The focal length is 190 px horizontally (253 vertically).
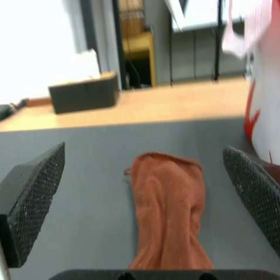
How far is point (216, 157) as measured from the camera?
1.160ft

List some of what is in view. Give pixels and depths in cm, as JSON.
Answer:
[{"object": "towel", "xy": [169, 202], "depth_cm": 23.1}]

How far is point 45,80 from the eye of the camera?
0.863 metres

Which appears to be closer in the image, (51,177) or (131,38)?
(51,177)

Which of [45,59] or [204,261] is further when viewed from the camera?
[45,59]

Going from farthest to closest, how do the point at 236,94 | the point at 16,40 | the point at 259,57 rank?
the point at 16,40
the point at 236,94
the point at 259,57

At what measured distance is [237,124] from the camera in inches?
16.91

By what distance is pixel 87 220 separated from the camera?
11.09 inches

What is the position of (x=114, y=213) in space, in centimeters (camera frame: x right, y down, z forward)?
(-4.0, 8.3, 28.5)

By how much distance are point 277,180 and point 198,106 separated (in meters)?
0.469

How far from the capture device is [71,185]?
348 millimetres

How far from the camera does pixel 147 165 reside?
28.2cm

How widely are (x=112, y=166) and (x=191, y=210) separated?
0.601 feet

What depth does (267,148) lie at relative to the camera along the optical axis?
270 millimetres

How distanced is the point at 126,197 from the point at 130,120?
0.250 m

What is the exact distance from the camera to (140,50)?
2.072 meters

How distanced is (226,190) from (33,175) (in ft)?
0.912

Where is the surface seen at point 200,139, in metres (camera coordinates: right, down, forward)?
(0.126, 0.000, 0.407)
